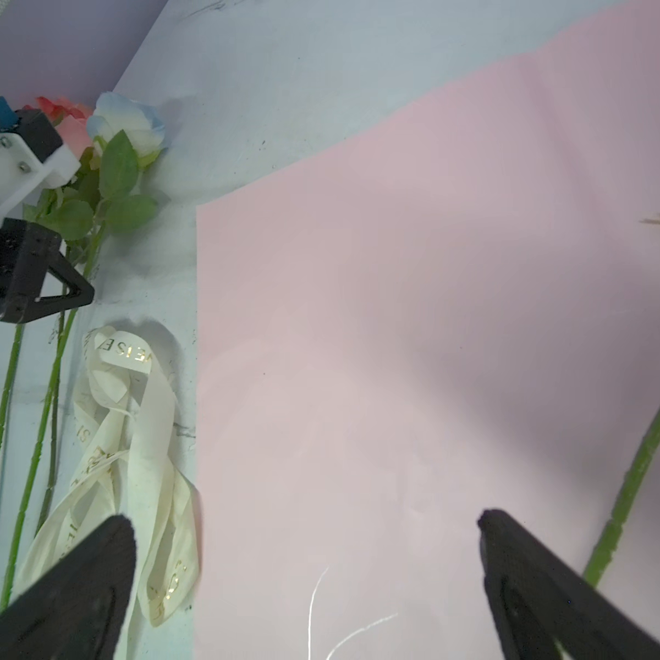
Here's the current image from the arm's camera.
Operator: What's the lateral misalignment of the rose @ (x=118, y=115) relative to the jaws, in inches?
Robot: left 6.6
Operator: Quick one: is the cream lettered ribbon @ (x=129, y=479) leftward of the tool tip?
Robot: yes
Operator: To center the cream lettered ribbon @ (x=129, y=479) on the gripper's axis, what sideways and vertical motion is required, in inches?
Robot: left 4.4 and down 4.5
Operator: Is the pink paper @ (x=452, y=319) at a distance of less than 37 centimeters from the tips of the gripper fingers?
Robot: yes
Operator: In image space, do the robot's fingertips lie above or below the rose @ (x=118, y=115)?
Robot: below
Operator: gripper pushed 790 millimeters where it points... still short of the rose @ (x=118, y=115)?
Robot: no
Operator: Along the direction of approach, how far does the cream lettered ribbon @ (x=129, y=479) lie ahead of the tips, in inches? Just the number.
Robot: 4.6
